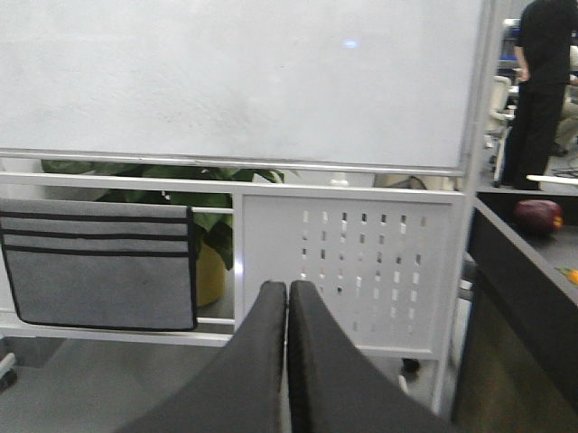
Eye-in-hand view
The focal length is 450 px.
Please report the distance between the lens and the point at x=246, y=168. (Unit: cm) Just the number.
87.6
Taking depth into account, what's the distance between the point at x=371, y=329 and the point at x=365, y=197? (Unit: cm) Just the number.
31.4
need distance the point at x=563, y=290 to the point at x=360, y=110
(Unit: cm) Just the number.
44.3
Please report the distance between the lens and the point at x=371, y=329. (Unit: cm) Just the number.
99.1
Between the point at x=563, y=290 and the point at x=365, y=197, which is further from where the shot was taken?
point at x=365, y=197
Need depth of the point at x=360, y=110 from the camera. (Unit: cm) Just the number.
84.0
